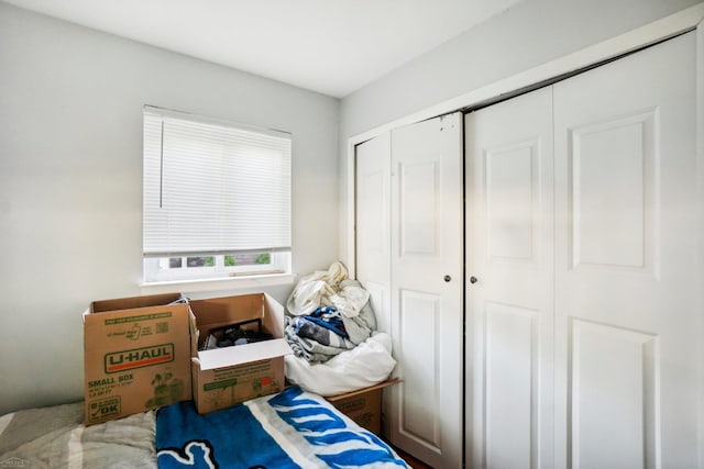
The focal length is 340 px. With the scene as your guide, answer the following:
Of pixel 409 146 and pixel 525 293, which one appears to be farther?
pixel 409 146

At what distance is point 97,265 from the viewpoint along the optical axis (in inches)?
72.4

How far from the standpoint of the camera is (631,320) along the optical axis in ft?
4.15

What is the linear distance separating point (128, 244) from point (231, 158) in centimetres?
81

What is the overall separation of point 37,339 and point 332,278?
5.48 ft

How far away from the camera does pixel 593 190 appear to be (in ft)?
4.49

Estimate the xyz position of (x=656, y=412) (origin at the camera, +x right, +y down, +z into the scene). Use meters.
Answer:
(1.09, 0.64, 1.21)

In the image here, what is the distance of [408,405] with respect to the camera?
2143 millimetres

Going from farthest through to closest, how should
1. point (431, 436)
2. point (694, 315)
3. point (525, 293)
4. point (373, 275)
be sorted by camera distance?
point (373, 275), point (431, 436), point (525, 293), point (694, 315)

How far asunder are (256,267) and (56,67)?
155cm

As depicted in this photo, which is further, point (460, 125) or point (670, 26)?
point (460, 125)

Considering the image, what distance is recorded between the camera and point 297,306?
2379 mm

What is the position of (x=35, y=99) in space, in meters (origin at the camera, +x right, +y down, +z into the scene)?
(-1.59, -0.68, 1.70)

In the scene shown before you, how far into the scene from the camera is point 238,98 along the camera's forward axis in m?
2.29

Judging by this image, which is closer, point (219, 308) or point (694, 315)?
point (694, 315)

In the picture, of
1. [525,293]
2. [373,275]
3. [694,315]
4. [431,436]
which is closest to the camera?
[694,315]

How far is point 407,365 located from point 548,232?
1.18 m

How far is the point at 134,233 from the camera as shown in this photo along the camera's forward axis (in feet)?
6.33

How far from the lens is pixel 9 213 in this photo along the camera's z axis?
64.6 inches

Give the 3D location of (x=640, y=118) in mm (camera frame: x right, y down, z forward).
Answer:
(1065, -430, 1246)

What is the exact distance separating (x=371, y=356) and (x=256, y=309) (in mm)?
775

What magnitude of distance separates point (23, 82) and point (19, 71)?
5 cm

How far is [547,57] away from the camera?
4.90 feet
